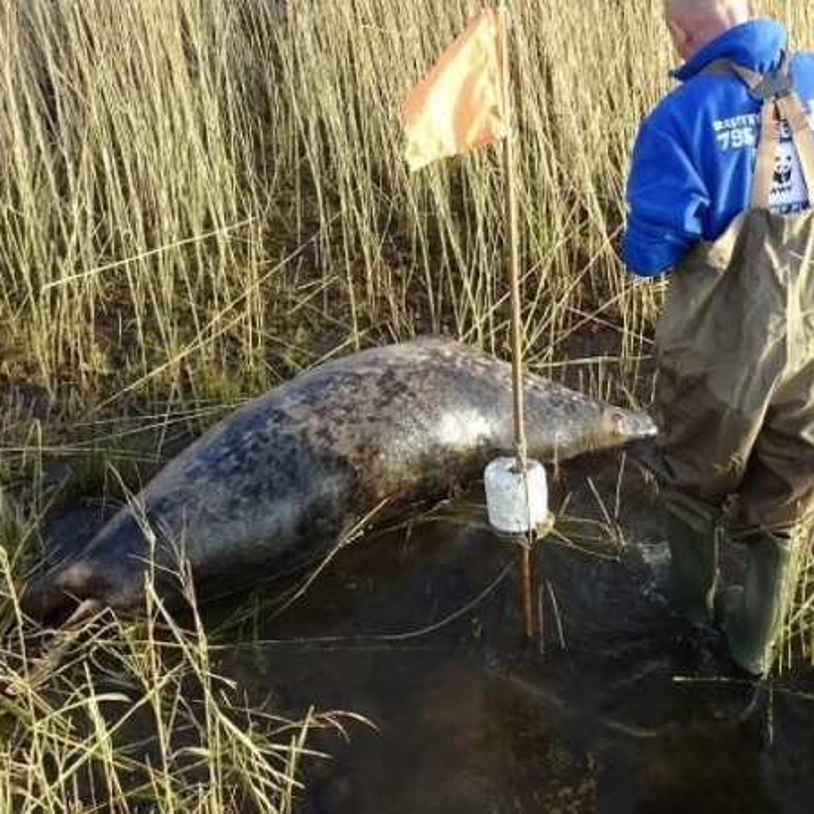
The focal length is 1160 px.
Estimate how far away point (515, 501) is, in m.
3.014
